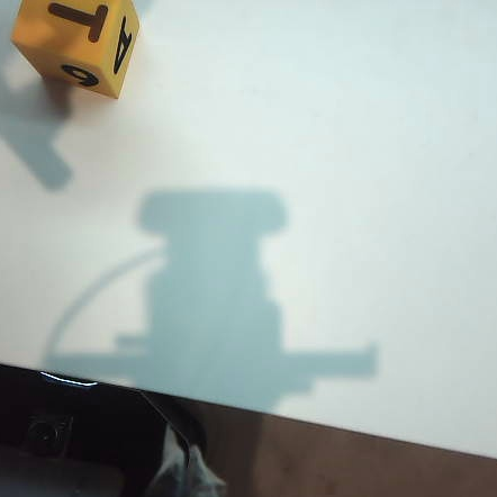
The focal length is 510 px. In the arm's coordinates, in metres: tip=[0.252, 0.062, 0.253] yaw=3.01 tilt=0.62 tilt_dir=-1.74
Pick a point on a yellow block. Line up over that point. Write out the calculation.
Yellow block: pixel (77, 42)
Going straight down, the gripper lands at: (213, 350)
Error right in the image ≈ -0.075 m
Error up in the image ≈ 0.169 m
Image right, in the arm's axes = (cos(yaw), sin(yaw)) = (cos(3.01), sin(3.01)) = (-0.991, 0.131)
Image up, in the arm's axes = (-sin(yaw), cos(yaw)) = (-0.131, -0.991)
Move = error right × image right + error up × image up = -0.075 × (-0.991, 0.131) + 0.169 × (-0.131, -0.991) = (0.052, -0.177) m
New position = tip + move = (0.252, 0.062) + (0.052, -0.177) = (0.304, -0.115) m
Length of the move = √(0.052² + (-0.177)²) = 0.184 m
Lined up before moving (within 0.02 m)? 0.184 ≥ 0.02, so no
